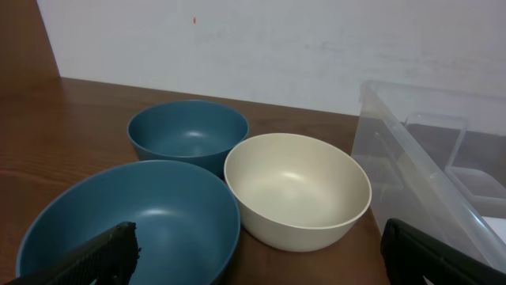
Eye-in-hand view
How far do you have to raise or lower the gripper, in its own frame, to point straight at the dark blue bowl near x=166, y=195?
4.4 inches down.

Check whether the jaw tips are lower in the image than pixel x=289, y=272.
No.

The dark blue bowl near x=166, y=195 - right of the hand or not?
No.

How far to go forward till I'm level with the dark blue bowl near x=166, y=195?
About 6.6 inches.

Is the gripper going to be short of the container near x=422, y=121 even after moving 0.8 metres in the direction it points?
No.

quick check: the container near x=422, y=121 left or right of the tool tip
Right.

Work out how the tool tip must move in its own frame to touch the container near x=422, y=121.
10.5 inches right / 3.0 inches down / 12.2 inches forward.

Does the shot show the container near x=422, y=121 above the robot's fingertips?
Yes.

